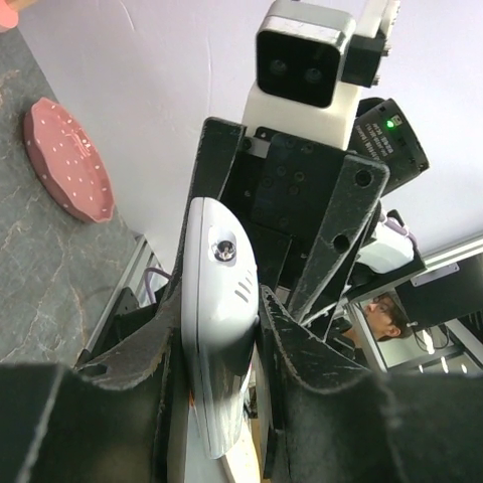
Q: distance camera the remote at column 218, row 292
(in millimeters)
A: Around 98 millimeters.
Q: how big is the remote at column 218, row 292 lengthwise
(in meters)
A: I'd guess 0.078 meters.
